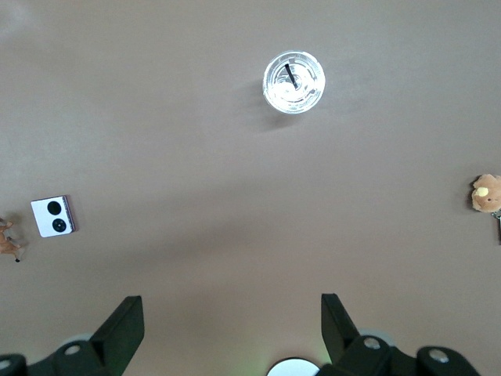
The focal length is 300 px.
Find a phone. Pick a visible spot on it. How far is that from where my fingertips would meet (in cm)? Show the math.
Where the fingertips would meet: at (232, 299), depth ≈ 16.4 cm
Phone: at (52, 216), depth ≈ 66.3 cm
Ahead = object depth − fingertip depth = 66.3 − 16.4 = 49.9 cm
Right of the fingertips ≈ -42.9 cm
Down from the fingertips ≈ 0.1 cm
Straight-line distance = √(ahead² + right² + down²) = √(49.9² + (-42.9)² + 0.1²) = 65.8 cm
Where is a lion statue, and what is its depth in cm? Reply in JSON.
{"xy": [4, 241], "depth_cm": 67.4}
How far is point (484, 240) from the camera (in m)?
0.657
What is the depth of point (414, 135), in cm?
62.1
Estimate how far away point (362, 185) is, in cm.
64.4
